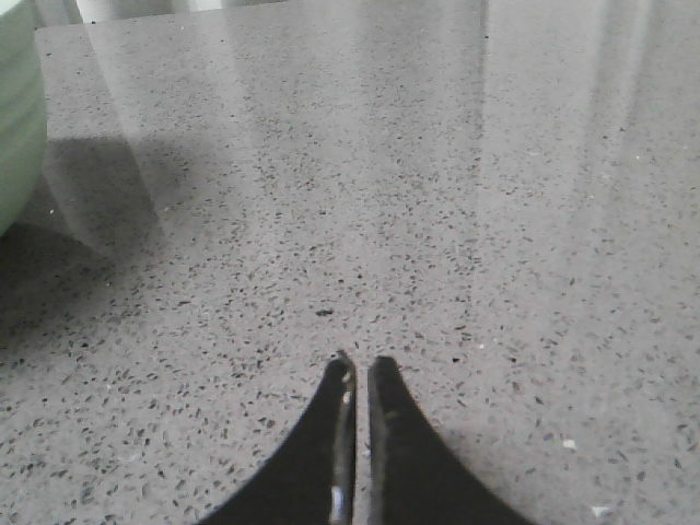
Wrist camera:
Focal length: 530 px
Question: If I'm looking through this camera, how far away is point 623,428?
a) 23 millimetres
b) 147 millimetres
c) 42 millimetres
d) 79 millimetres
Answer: b) 147 millimetres

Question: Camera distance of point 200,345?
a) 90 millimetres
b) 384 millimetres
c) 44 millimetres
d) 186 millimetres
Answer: d) 186 millimetres

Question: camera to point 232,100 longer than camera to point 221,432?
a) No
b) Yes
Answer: b) Yes

